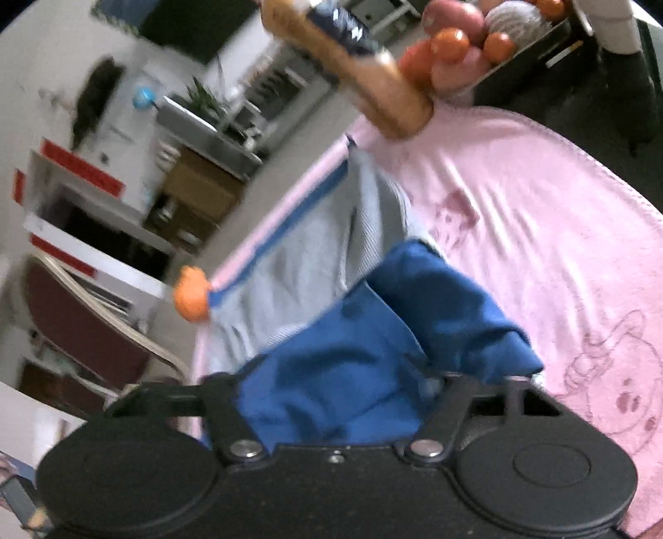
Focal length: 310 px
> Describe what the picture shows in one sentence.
A black gripper is in front of a folded blue and grey piece of fabric on a pink cloth, with a brown cylindrical container and a black bin of round, fruit-like items near the top and a cluttered room behind.
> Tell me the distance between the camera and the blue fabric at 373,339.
25cm or so.
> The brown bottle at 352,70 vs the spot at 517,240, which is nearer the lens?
The closer one is the spot at 517,240.
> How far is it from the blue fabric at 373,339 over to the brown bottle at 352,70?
Best guess: 30cm.
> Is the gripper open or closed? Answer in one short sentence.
The gripper is open.
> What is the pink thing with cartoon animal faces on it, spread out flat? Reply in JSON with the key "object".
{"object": "cloth"}
